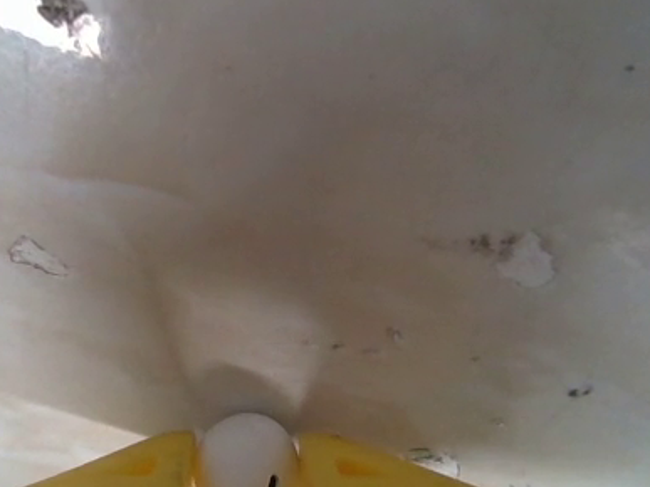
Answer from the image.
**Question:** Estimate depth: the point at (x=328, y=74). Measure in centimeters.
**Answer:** I'd say 6 cm.

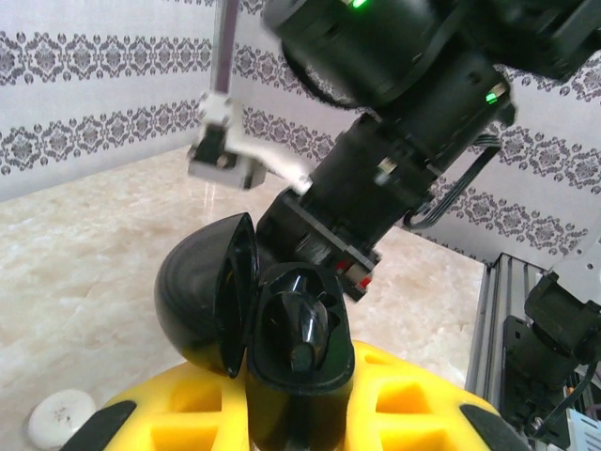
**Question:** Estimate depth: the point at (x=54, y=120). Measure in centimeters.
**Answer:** I'd say 61 cm.

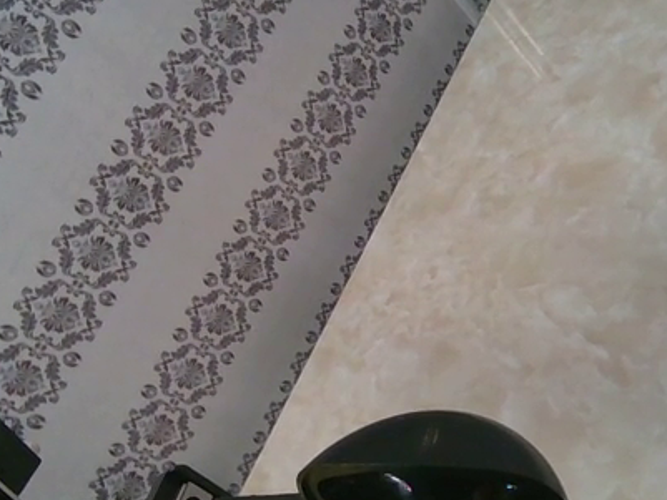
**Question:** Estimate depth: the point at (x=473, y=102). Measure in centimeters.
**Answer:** I'd say 65 cm.

